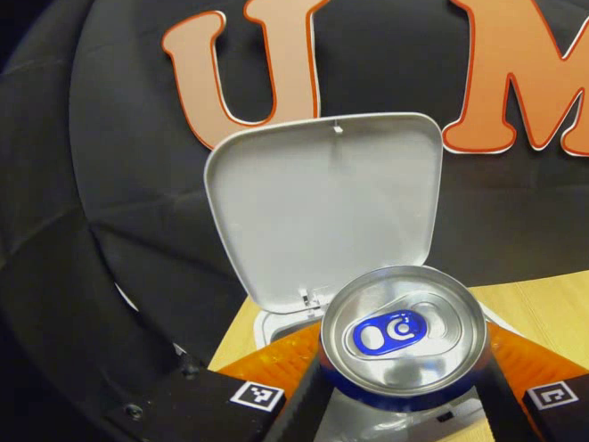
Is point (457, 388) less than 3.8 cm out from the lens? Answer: nope
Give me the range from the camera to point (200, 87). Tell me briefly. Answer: Approximately 42.8 cm.
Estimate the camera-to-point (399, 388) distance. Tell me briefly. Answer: Depth: 8.2 cm.
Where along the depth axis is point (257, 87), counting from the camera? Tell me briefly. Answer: 39.9 cm, roughly.
